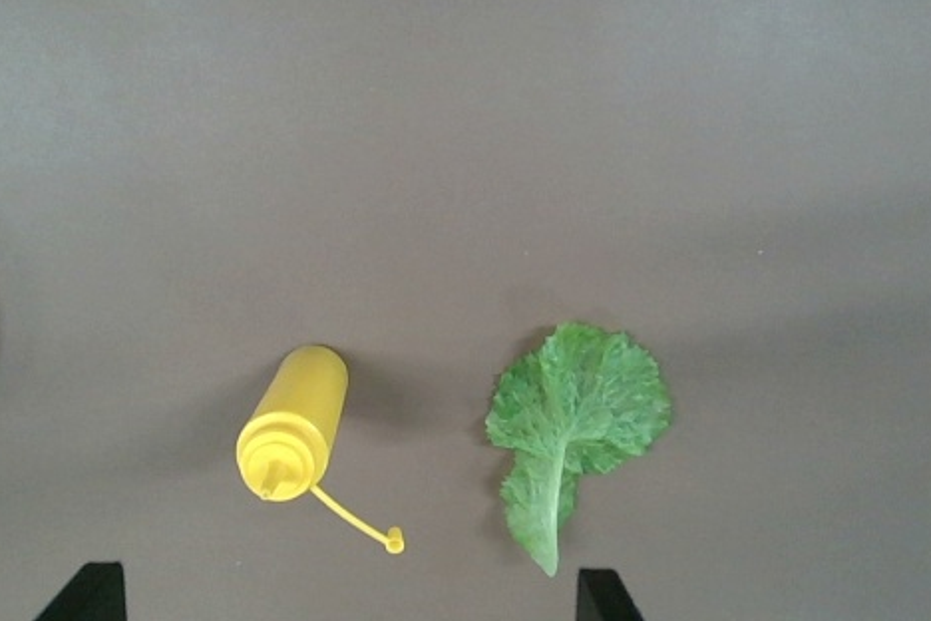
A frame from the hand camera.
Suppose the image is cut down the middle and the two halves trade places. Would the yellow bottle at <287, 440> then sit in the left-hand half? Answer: no
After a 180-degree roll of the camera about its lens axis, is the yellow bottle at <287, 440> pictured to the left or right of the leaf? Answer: right
